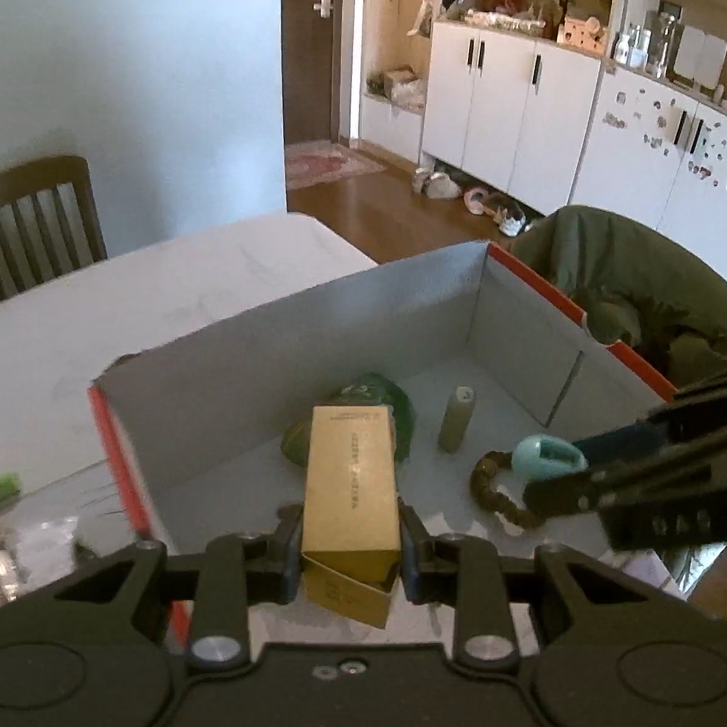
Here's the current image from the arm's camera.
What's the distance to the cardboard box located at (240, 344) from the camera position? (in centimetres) 24.4 cm
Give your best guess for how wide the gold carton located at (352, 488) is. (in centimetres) 2.6 cm
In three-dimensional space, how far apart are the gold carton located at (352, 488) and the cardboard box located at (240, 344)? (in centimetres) 14.3 cm
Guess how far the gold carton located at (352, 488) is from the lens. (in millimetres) 129 mm
